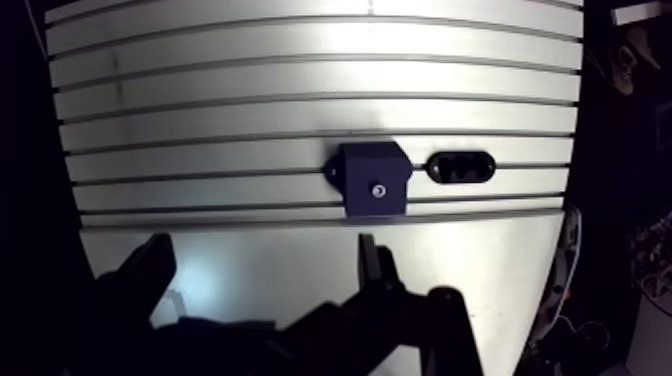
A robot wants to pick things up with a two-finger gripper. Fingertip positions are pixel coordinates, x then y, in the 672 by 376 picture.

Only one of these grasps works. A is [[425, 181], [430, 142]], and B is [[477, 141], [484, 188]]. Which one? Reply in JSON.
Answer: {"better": "B", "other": "slips"}

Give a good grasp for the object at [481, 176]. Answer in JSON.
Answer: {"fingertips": [[458, 185], [467, 148]]}

